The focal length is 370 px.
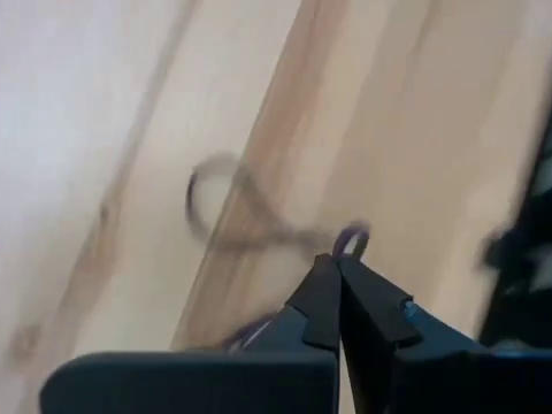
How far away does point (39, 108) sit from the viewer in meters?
0.14

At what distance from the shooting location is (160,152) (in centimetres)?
16.0

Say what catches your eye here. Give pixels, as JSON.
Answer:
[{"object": "dark rubber band", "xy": [229, 209]}]

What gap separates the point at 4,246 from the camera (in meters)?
0.14

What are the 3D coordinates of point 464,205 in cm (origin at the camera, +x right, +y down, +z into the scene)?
(11.5, -0.1, 22.0)

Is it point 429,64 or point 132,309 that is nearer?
point 132,309

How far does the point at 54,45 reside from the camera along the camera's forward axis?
5.69 inches

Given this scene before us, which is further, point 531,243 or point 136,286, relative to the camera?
point 531,243

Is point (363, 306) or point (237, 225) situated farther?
point (237, 225)

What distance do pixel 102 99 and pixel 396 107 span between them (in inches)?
5.60

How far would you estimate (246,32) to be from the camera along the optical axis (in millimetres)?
169

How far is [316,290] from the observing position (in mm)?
79

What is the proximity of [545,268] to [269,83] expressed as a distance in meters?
0.23

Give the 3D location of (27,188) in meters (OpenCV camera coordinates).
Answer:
(-0.093, -0.007, 0.144)

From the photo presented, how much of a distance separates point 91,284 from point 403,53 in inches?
7.43

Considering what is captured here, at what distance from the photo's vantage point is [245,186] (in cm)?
17.3

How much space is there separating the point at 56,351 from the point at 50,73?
0.11 metres

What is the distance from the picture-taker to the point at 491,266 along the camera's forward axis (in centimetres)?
22.9
